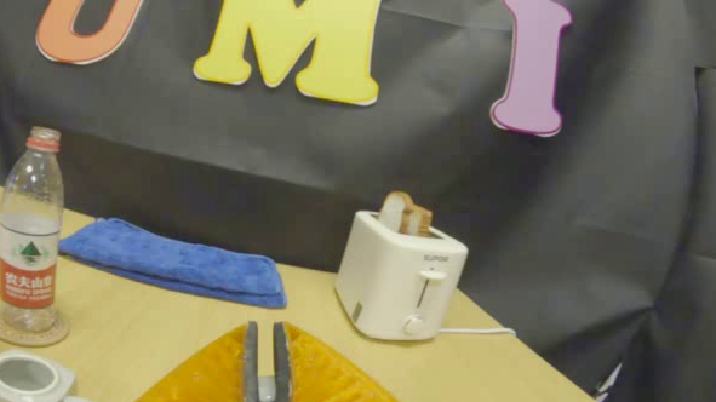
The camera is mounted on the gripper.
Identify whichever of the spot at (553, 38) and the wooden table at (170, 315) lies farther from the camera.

spot at (553, 38)

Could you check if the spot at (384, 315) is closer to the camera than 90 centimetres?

yes

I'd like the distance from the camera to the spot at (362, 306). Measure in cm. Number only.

52.5

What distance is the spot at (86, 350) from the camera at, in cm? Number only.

30.1

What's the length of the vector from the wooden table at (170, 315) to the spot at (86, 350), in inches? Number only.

5.7

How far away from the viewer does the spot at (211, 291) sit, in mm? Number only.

546

